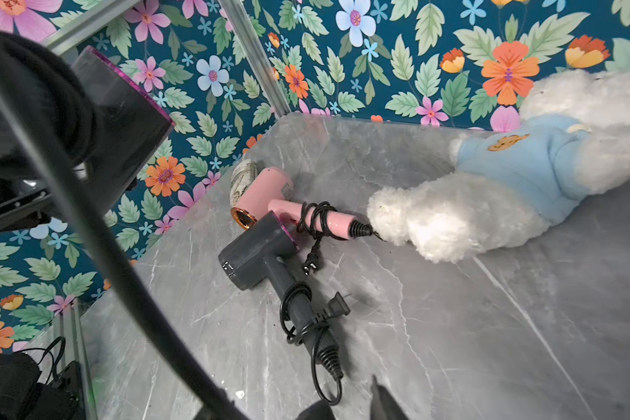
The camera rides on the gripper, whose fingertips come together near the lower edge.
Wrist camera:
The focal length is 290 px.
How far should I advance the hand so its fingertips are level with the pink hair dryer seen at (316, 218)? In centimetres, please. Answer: The along-axis distance from the fingertips to the pink hair dryer seen at (316, 218) works out to 35.8 cm.
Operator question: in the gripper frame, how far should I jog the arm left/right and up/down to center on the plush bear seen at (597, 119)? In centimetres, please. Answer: Aligning the claw with the plush bear seen at (597, 119) in the gripper's frame takes 29.1 cm to the right and 5.7 cm up.
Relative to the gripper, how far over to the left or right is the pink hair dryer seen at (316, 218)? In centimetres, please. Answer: The TCP must translate sideways to align with the pink hair dryer seen at (316, 218), by 3.8 cm to the right.
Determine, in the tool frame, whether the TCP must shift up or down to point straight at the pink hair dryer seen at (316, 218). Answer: To aim directly at the pink hair dryer seen at (316, 218), the end effector must shift, in its own frame, down.
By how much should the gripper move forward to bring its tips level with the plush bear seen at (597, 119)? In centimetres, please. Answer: The gripper's remaining advance to be level with the plush bear seen at (597, 119) is 23.7 cm.
